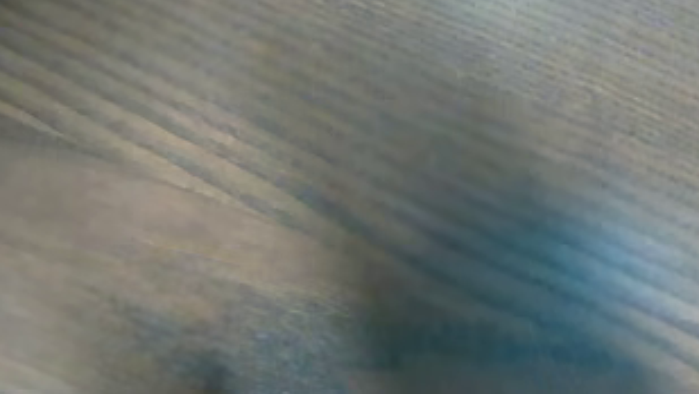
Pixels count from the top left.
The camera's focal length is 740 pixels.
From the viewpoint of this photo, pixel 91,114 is 194 mm away.
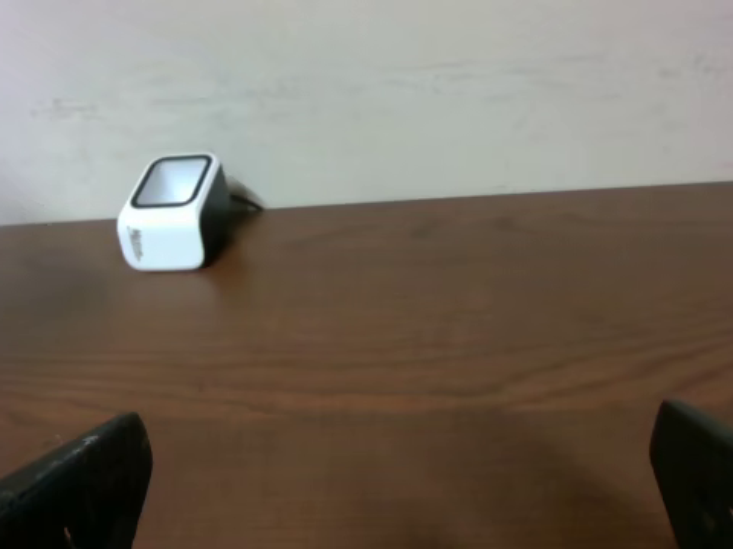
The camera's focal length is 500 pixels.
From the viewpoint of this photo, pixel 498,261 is 456 mm away.
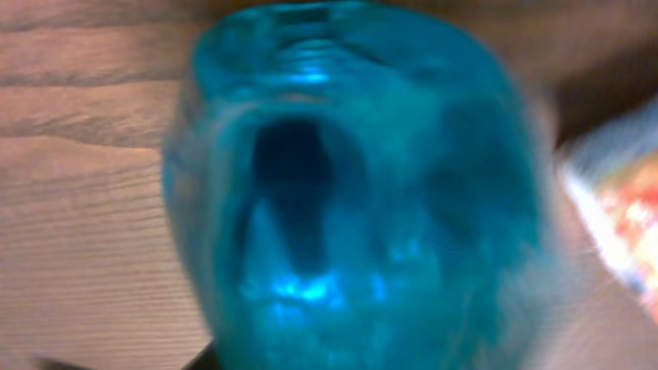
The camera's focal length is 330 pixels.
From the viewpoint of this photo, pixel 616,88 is 83 mm away.
